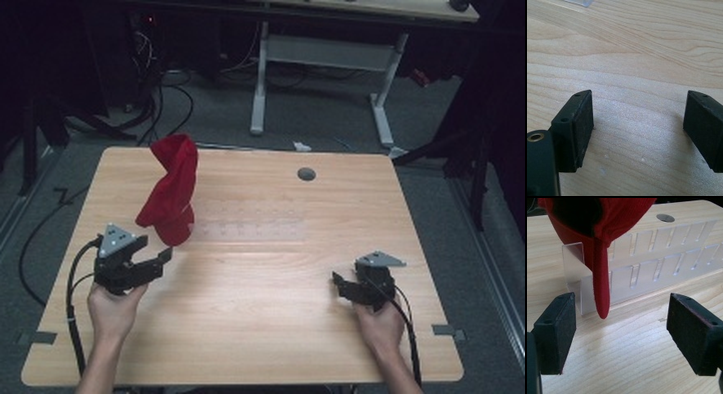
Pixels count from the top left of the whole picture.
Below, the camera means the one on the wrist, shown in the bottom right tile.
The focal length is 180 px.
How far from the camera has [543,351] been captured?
7.0 centimetres

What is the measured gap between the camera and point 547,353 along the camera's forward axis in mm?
71

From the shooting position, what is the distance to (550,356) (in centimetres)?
7.1

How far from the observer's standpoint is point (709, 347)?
3.04 inches

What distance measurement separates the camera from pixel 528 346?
59 mm

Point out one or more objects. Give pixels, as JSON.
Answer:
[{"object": "rack", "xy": [665, 266]}, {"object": "red cap", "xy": [605, 218]}]

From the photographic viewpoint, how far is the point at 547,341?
6.9 centimetres
